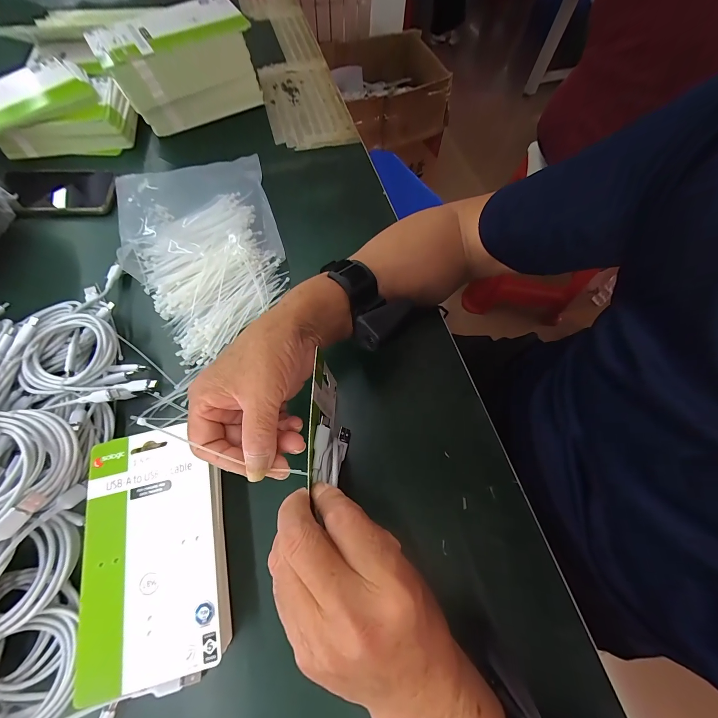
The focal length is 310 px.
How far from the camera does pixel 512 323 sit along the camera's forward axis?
47.06 inches

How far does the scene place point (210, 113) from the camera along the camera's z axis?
436mm

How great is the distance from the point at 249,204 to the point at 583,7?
5.659 feet

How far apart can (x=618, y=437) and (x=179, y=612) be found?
35.2 centimetres

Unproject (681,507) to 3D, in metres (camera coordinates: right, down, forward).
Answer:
(0.192, 0.088, 0.182)

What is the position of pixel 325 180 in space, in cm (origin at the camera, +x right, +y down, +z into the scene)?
(-4.9, -26.4, 45.5)

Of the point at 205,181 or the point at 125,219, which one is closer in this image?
the point at 125,219

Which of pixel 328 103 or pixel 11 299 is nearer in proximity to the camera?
pixel 11 299

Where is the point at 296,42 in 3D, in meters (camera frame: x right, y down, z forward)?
(-0.117, -0.598, 0.579)

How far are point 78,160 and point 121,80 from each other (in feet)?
0.460

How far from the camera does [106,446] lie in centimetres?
27.5

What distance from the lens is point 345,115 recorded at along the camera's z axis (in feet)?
1.635

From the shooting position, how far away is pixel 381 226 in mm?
498

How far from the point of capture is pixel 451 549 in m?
0.280

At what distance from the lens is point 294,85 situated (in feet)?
1.708

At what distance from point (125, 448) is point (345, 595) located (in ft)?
0.787

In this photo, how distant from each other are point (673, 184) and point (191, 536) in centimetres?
42.1

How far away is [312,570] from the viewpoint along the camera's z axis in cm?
15.3

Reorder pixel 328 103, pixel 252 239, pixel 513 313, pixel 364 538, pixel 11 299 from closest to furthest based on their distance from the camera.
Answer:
pixel 364 538 → pixel 252 239 → pixel 11 299 → pixel 328 103 → pixel 513 313

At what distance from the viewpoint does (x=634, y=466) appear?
0.214 metres

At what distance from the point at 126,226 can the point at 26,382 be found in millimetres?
201

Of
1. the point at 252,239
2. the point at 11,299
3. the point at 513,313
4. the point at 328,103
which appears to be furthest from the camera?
the point at 513,313

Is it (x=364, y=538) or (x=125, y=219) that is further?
(x=125, y=219)
